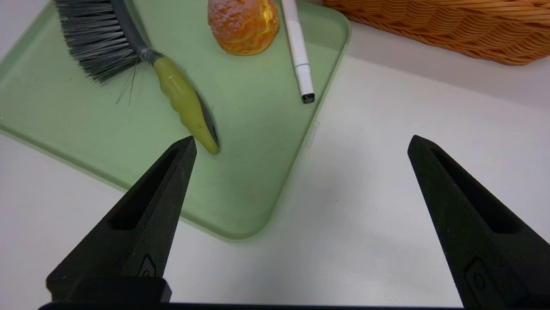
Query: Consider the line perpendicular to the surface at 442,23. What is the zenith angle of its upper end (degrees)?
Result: 67
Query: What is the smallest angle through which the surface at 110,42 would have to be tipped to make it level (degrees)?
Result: 24
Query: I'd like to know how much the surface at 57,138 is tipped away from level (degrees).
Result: 1
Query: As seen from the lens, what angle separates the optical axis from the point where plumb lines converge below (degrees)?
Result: 20
